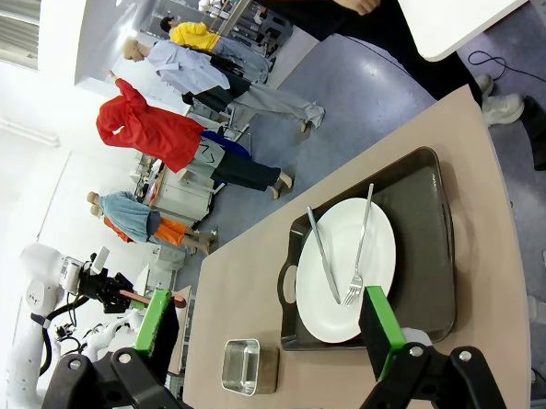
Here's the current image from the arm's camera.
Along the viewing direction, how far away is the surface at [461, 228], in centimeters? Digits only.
40

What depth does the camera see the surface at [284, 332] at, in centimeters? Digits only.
65

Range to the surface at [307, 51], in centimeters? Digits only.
340

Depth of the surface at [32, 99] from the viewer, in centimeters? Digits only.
395

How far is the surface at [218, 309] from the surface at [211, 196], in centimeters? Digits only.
367

